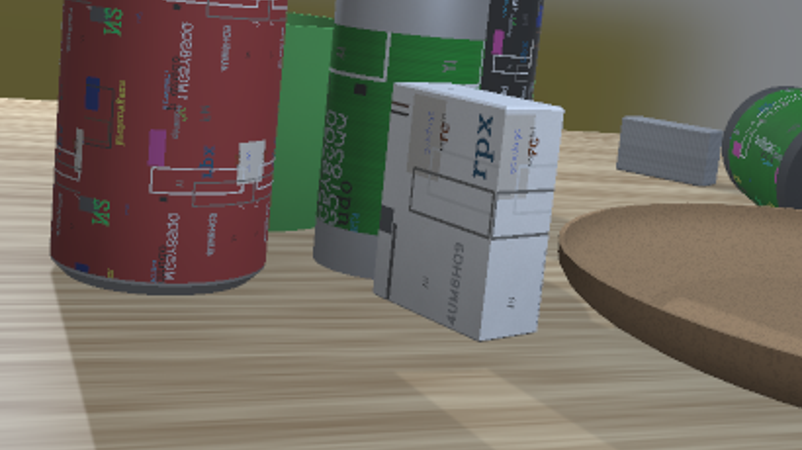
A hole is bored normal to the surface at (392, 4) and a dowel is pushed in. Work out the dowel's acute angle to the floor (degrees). Roughly 0°.
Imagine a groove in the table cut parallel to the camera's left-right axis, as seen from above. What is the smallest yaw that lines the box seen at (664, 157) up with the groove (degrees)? Roughly 38°.
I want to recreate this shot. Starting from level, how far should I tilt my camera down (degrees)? Roughly 12°.
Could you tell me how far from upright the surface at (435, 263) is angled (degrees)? Roughly 0°.
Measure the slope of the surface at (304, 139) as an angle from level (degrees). Roughly 86°.
